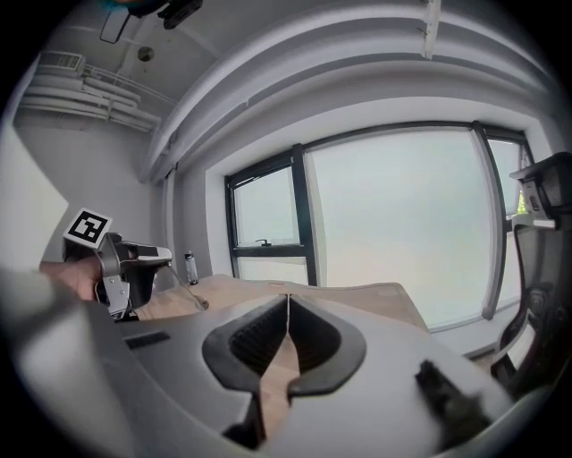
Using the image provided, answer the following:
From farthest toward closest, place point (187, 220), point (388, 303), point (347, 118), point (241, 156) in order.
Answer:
1. point (187, 220)
2. point (241, 156)
3. point (347, 118)
4. point (388, 303)

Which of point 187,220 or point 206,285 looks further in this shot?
point 187,220

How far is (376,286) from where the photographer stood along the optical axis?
1.846 feet

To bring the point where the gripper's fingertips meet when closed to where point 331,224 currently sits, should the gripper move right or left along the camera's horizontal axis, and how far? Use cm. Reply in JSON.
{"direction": "right", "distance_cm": 35.2}

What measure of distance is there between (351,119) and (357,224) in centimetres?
77.9

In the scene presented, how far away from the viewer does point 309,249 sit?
3.392ft

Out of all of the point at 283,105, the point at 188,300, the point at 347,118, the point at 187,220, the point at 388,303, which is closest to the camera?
the point at 388,303

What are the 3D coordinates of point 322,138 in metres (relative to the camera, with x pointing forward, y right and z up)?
(0.992, 0.286, 0.753)

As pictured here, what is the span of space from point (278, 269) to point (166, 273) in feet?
5.118

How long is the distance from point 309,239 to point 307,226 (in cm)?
9.8

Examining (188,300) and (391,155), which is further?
(391,155)

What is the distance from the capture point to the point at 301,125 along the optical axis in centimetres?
82.7

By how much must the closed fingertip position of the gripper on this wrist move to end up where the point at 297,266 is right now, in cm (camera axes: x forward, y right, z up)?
(107.5, 8.9, -28.8)

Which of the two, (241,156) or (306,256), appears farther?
(241,156)

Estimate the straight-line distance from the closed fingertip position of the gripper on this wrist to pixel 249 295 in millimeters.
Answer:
680

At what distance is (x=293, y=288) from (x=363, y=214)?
2.381 feet

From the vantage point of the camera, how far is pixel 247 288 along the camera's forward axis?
2.549 ft

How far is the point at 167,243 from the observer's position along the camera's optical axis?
4.506 feet

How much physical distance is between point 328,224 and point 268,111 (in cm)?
105.0

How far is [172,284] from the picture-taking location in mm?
1336

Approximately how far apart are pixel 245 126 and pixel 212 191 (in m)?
0.755

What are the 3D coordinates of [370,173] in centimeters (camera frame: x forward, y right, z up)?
(89.3, 62.6, 41.8)

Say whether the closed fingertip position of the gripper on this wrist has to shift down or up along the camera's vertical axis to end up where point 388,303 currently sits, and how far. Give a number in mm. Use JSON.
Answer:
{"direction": "down", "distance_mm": 241}

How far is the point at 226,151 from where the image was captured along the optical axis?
1111 mm

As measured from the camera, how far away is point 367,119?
734 millimetres

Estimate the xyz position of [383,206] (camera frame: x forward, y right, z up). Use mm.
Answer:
(860, 699, 160)

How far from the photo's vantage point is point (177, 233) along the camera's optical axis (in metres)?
1.523
